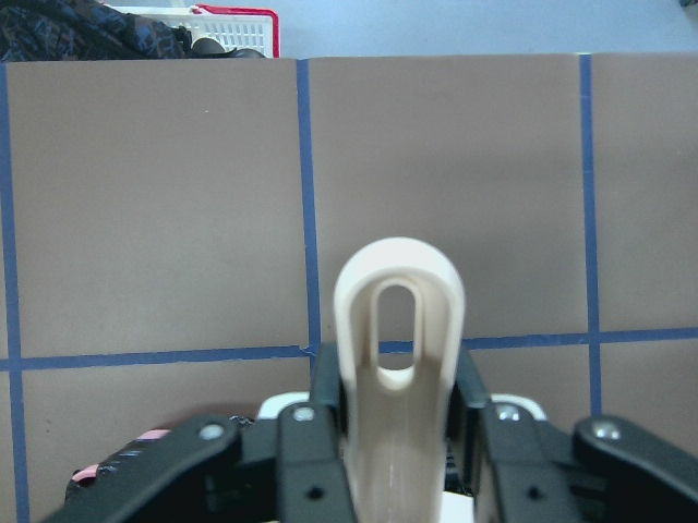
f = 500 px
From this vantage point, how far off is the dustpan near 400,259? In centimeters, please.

11.8

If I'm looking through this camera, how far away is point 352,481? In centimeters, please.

14.9

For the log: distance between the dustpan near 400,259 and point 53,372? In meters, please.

0.396

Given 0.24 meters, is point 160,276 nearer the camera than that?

No.

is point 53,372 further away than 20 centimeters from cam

Yes.

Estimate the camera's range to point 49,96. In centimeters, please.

39.6

